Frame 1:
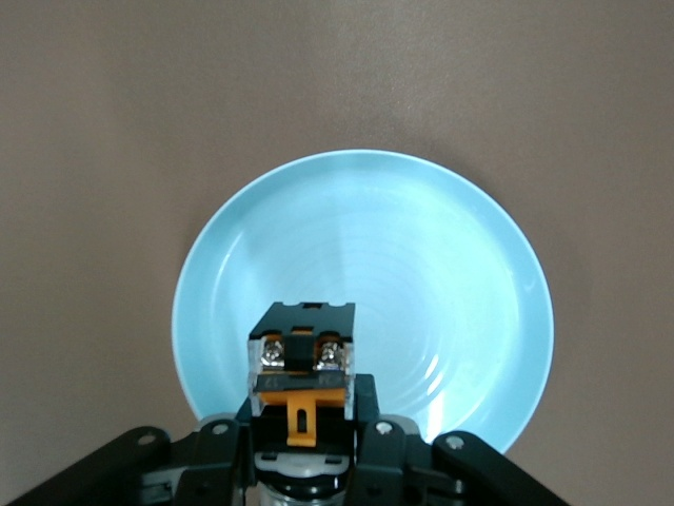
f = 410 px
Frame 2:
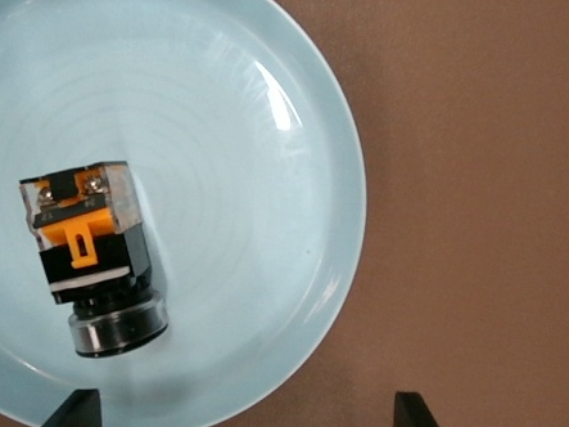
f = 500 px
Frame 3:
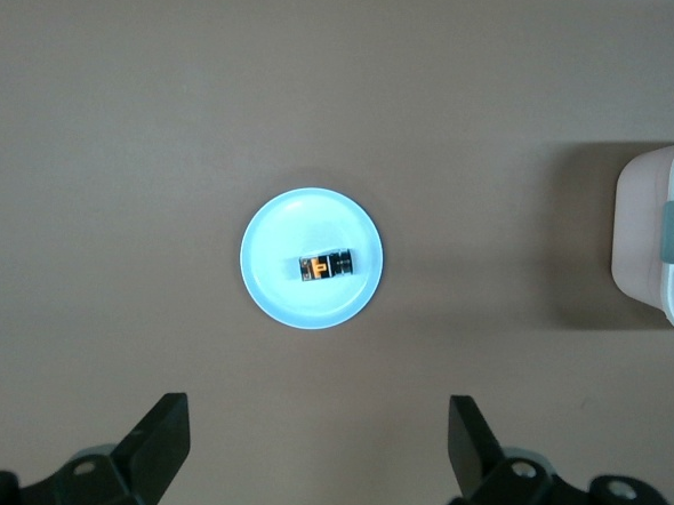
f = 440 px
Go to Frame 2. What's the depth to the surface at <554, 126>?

About 20.8 centimeters.

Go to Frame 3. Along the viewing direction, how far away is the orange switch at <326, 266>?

Looks like 56.3 centimeters.

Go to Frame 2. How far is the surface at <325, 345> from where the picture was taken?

It's about 21.1 centimeters away.

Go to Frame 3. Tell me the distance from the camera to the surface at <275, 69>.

It's roughly 57.2 centimeters from the lens.

